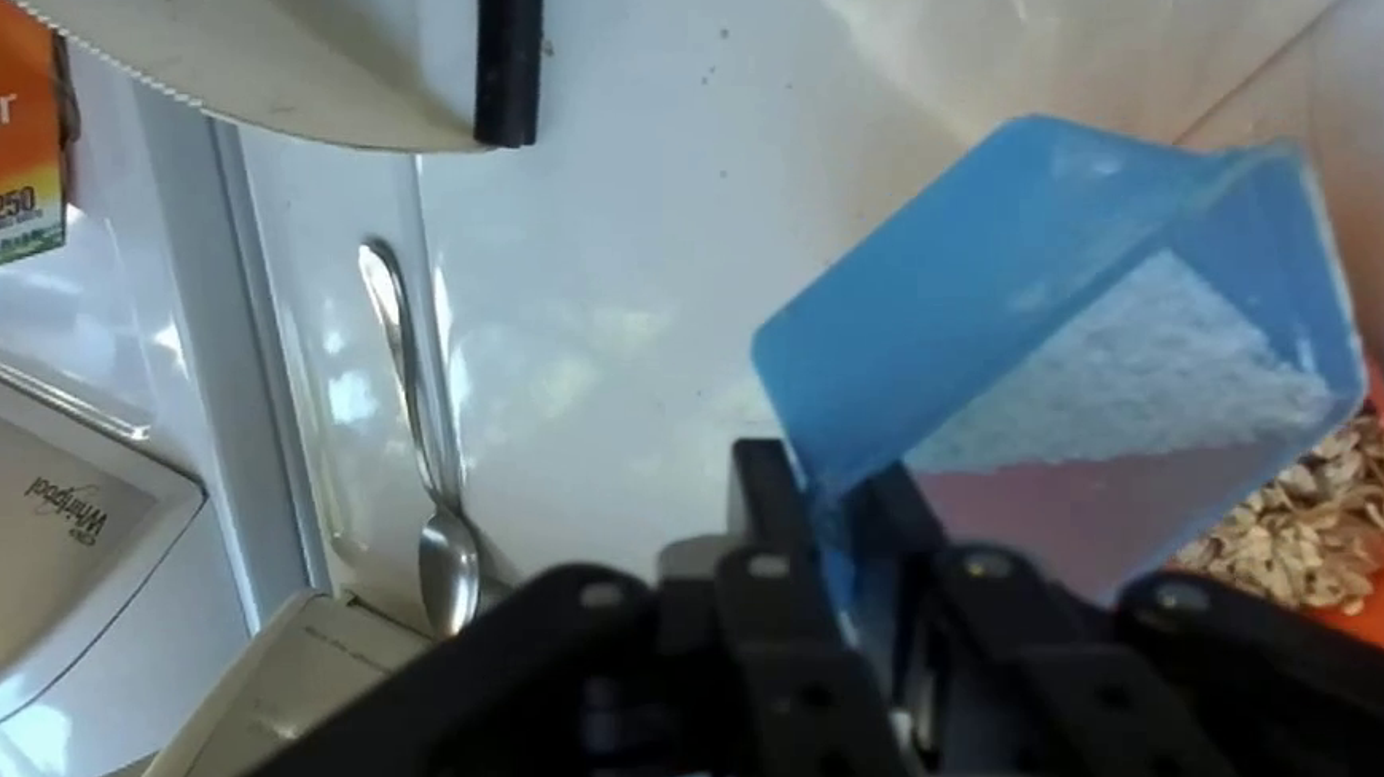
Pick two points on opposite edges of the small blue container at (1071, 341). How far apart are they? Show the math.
Real size ~ 6.2 cm
Edge pixels: (942, 177), (1210, 523)
Apparent size = sqrt((1210 - 942)**2 + (523 - 177)**2) = 438 px
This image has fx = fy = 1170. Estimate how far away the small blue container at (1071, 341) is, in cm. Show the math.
Distance = focal length * real size / apparent size = 1170 * 6.2 / 438 = 16.6 cm
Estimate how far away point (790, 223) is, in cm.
30.7
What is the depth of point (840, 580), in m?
0.16
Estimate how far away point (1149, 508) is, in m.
0.16
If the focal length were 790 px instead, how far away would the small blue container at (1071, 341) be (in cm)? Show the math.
Distance = focal length * real size / apparent size = 790 * 6.2 / 438 = 11.2 cm
